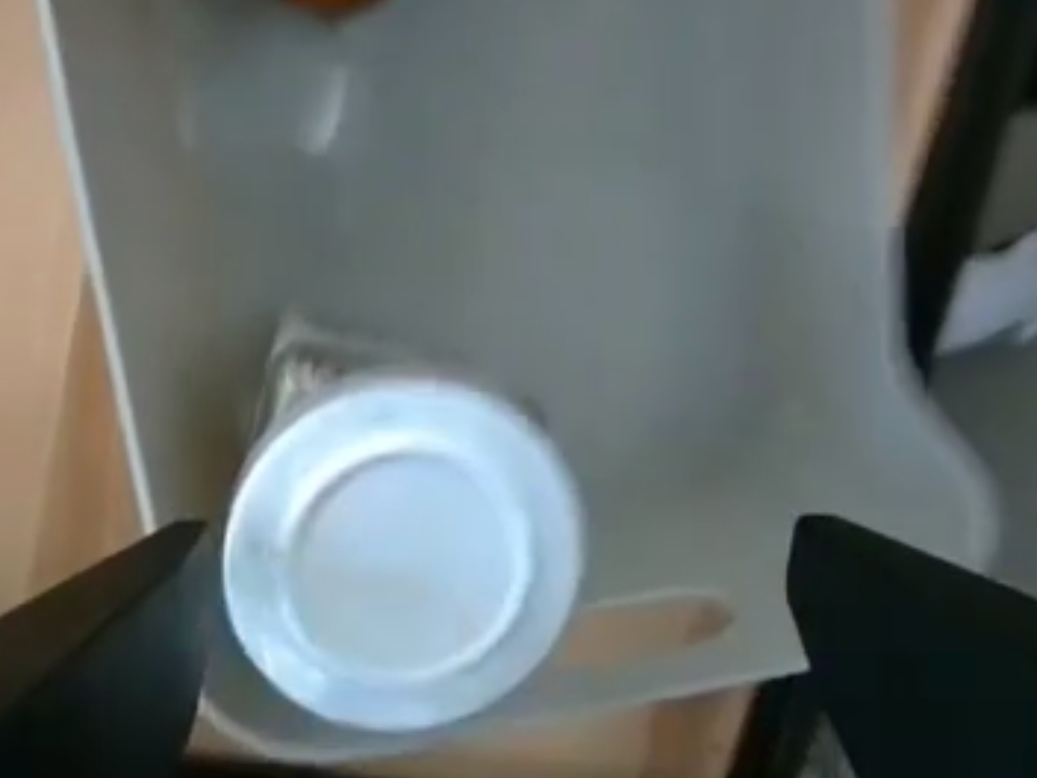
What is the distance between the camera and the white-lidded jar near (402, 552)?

10.3 centimetres

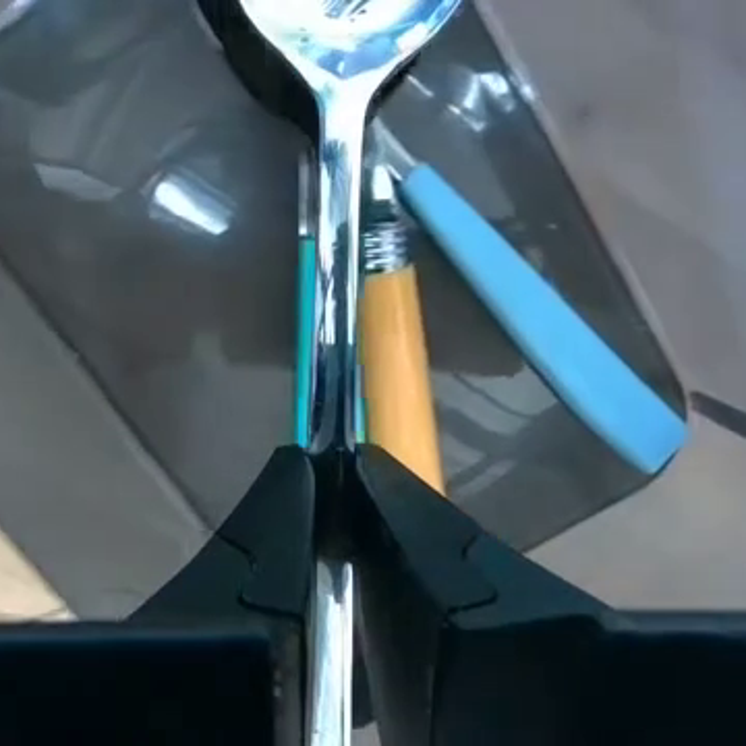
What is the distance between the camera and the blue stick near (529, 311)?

15.7 centimetres

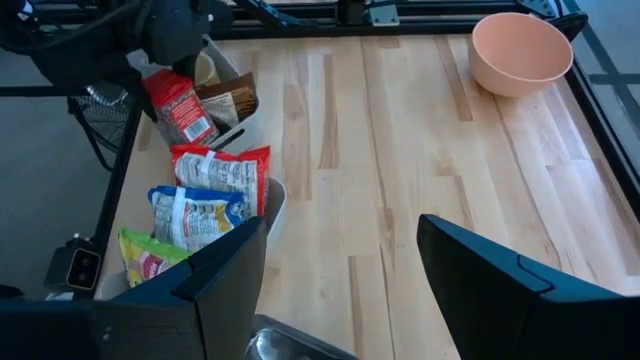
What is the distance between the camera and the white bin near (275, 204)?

40.0 centimetres

